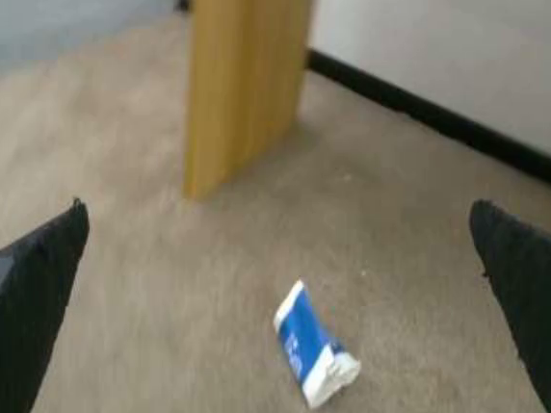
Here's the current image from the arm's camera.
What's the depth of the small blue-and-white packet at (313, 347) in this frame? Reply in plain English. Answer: In camera coordinates, the small blue-and-white packet at (313, 347) has a depth of 0.575 m.
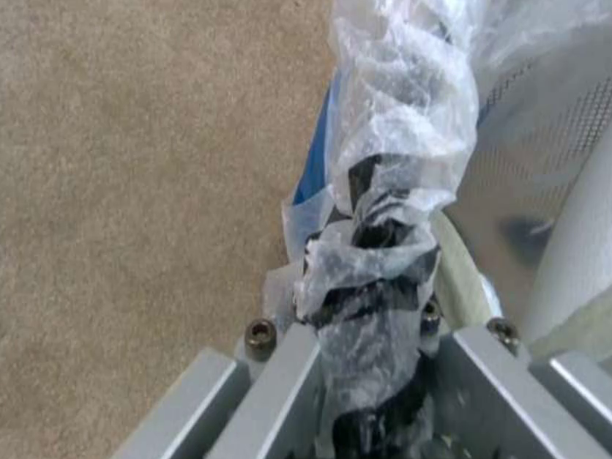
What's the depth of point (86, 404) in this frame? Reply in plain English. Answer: In camera coordinates, point (86, 404) has a depth of 0.300 m.
